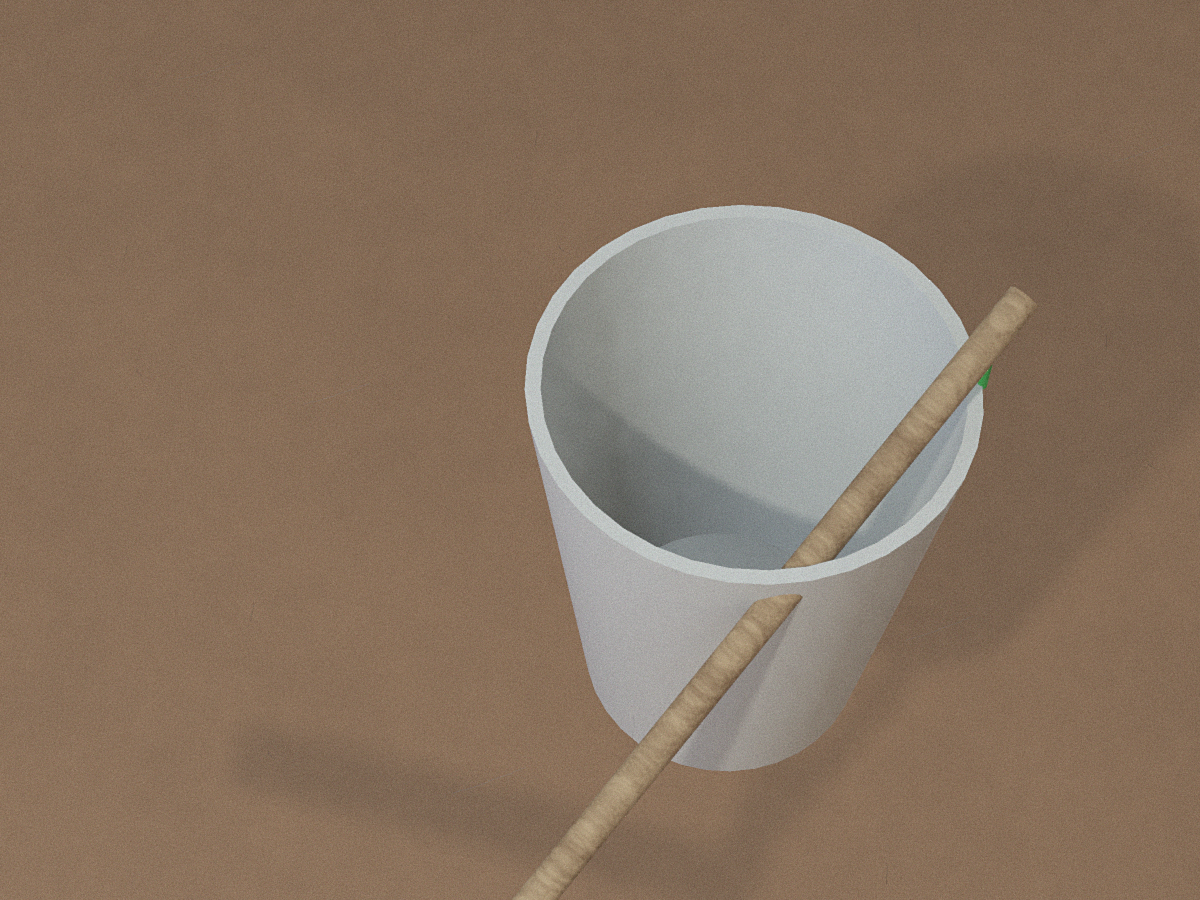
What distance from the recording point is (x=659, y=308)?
1.695 feet

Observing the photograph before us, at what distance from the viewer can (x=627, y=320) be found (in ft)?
1.684

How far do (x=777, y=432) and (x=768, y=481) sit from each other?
17 millimetres

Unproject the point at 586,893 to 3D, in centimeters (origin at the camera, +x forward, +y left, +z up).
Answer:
(87.4, 0.5, -15.3)

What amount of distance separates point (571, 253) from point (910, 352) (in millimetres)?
528

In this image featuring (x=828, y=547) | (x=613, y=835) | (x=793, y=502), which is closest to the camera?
(x=828, y=547)

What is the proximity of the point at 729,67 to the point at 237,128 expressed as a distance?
209 mm

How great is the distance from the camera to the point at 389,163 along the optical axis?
1.048 m

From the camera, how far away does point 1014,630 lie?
0.934 meters

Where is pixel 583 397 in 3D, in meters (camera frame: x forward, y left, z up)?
(0.515, 0.003, 0.011)

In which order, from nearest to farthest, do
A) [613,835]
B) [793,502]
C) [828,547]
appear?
[828,547]
[793,502]
[613,835]

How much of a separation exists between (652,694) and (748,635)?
6.4 cm

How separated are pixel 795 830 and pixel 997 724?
0.086 m

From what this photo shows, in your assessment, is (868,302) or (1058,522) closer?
(868,302)

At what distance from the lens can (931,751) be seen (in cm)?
90.6

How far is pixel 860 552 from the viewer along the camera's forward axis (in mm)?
461

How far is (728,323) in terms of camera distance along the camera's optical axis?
1.725ft

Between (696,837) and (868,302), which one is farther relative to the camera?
(696,837)

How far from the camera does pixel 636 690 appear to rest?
1.723ft

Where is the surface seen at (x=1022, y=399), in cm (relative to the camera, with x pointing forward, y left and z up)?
(99.0, -16.5, 2.0)

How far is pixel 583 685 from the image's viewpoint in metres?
0.918

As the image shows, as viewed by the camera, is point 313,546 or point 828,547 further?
point 313,546
